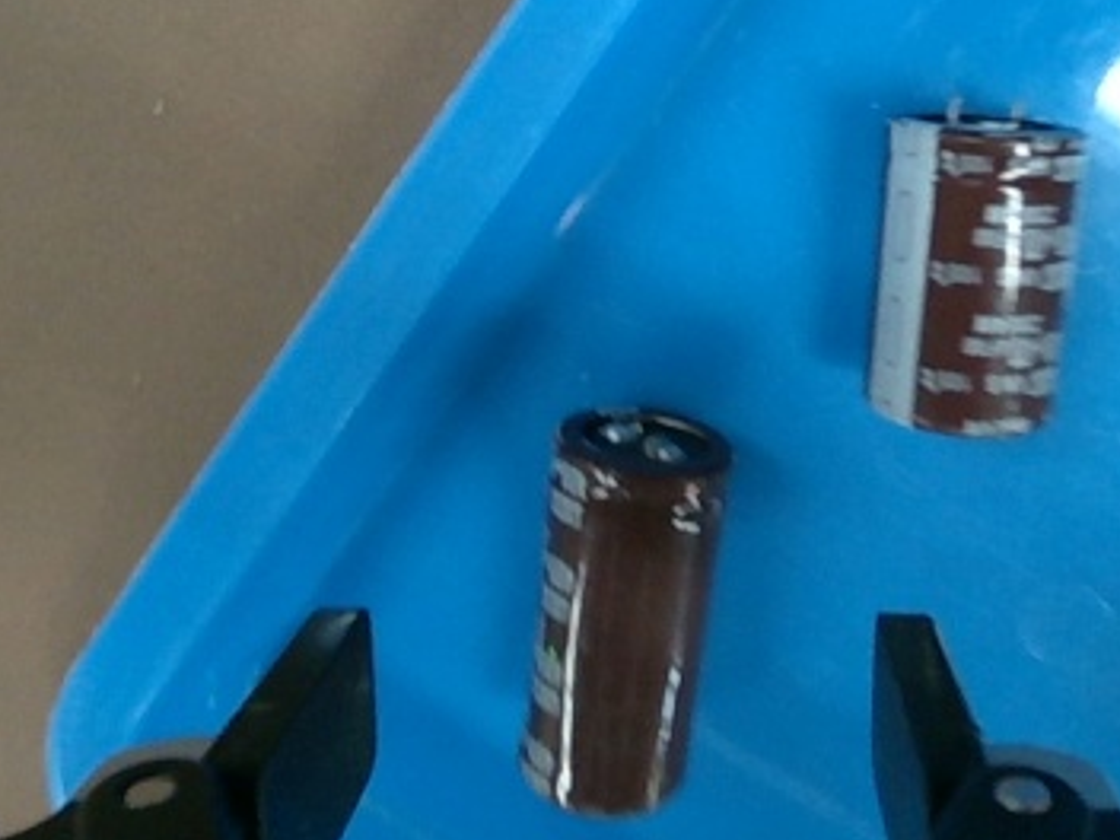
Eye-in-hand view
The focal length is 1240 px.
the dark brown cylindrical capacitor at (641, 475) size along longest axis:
7 centimetres
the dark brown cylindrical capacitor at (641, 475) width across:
3 centimetres
